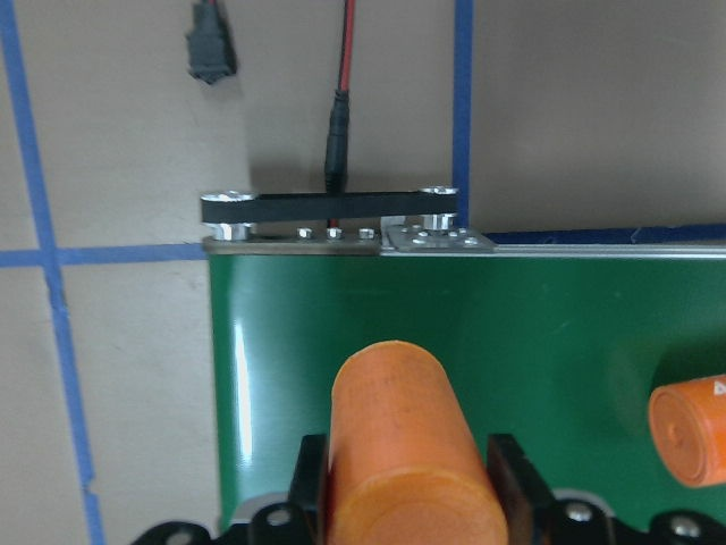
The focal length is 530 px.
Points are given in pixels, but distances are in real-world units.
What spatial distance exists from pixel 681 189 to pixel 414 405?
0.253m

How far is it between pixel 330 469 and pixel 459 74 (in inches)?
8.98

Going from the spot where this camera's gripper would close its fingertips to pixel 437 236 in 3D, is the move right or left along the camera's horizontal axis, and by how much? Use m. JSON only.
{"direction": "right", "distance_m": 0.023}

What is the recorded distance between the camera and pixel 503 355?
25.3 centimetres

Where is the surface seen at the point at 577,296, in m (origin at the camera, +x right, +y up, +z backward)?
(0.100, -0.010, -0.248)

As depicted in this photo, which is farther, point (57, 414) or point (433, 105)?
point (57, 414)

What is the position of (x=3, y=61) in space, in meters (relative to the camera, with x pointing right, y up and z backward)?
(-0.192, 0.113, -0.277)

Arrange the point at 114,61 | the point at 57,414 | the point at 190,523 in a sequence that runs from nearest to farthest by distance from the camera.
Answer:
the point at 190,523 < the point at 114,61 < the point at 57,414

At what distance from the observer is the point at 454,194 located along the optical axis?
26.5 centimetres

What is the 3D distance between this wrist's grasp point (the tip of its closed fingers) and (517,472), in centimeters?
4.6

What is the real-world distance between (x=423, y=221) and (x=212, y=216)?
10.2 cm

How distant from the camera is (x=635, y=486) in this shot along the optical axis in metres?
0.272

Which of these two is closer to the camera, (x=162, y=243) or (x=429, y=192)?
(x=429, y=192)

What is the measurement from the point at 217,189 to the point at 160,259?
0.054m

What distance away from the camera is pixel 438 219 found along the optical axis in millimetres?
264

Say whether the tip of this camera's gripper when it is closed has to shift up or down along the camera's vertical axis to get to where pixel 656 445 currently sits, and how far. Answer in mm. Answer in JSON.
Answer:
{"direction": "down", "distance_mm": 28}

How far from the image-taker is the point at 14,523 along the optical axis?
13.70 inches

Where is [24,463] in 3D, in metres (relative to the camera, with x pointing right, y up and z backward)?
(-0.220, -0.122, -0.337)

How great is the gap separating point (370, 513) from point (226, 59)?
23.8 cm

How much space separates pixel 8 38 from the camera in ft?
0.899

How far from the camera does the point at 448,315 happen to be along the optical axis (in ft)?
0.809

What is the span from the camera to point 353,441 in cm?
13.9

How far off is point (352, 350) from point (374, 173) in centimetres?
10.7

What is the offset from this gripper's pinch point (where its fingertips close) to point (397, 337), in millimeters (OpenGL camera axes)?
(2, 28, -88)

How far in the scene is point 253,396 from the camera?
0.251 metres

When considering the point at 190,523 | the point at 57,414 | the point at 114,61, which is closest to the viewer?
the point at 190,523

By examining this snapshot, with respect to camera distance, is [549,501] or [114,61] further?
[114,61]
